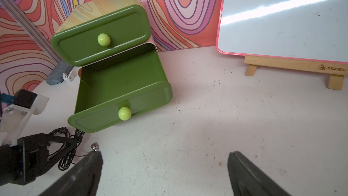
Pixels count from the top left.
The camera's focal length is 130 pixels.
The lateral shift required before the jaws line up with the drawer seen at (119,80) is 0.13 m left.
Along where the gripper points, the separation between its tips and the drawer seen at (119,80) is 0.26 m.
